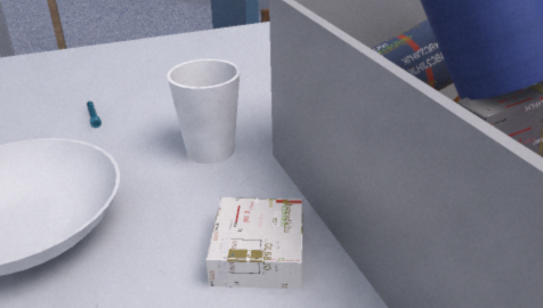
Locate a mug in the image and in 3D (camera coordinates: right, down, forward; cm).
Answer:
(495,9), at (14.2, -9.1, 33.2)

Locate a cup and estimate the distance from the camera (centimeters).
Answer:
(207, 107), 49.5 centimeters

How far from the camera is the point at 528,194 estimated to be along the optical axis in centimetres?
22.8

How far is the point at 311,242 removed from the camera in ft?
1.432

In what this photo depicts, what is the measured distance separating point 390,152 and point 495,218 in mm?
88

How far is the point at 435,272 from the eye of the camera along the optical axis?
1.019 ft

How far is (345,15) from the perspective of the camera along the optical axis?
1.608ft

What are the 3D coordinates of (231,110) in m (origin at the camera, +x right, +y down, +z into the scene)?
(-0.039, -0.043, 0.513)

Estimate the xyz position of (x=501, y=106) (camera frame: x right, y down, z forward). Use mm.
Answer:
(156, -32, 357)

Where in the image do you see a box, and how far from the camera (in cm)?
[257, 243], 39.6 cm

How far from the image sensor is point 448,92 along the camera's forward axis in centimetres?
58.9

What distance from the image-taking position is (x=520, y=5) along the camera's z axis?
12.96 inches

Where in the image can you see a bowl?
(2, 208)

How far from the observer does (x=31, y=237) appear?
17.41 inches

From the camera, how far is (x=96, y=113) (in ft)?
2.036
